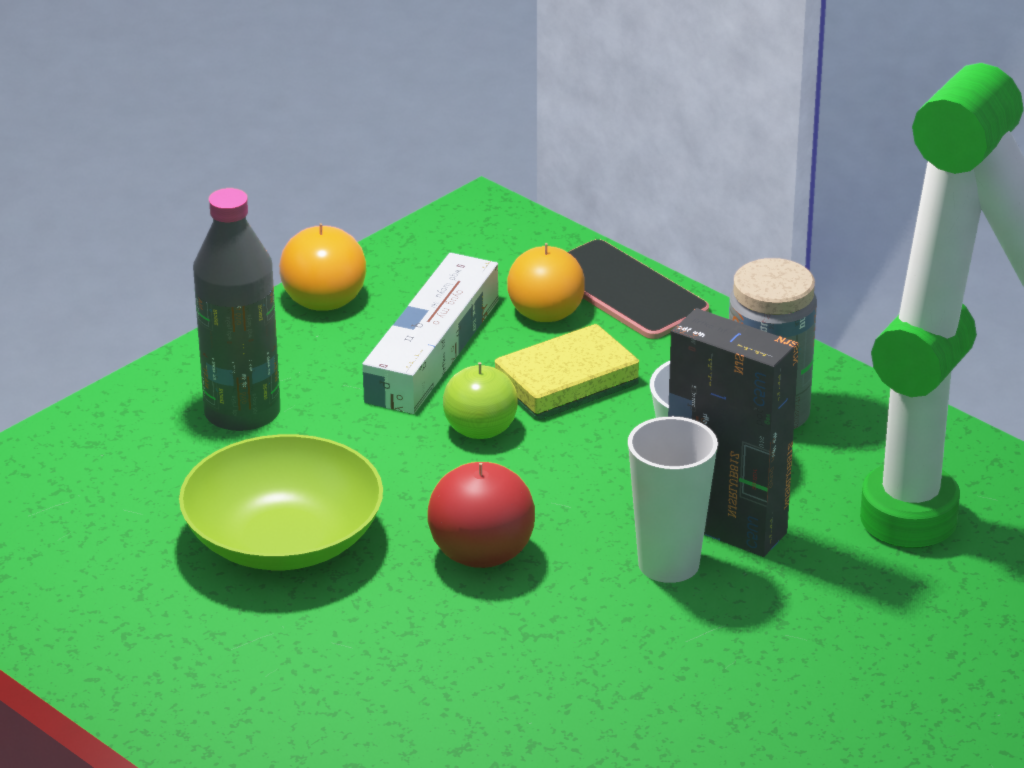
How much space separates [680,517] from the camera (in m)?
2.245

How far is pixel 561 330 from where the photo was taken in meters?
2.573

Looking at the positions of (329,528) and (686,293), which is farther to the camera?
(686,293)

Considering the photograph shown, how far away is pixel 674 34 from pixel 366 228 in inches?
29.58

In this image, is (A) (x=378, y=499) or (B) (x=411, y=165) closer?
(A) (x=378, y=499)

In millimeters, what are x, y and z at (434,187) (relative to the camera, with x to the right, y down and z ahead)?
(-117, -298, 4550)

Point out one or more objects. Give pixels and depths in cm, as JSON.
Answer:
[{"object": "cup", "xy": [671, 494], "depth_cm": 223.0}]

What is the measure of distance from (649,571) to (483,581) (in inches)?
4.99

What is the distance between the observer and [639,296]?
8.536 ft

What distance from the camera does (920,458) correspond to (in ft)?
7.503

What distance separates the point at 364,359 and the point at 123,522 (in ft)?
0.948

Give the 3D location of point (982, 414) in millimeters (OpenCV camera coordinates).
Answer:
(635, 41, 4053)

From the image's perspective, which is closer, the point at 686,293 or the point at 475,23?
the point at 686,293

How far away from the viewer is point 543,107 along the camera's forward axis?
4.119 m

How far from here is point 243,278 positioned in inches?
93.48

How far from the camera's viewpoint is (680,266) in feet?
13.311

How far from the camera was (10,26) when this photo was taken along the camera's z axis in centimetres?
498.4

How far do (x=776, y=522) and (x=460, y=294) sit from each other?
388 millimetres
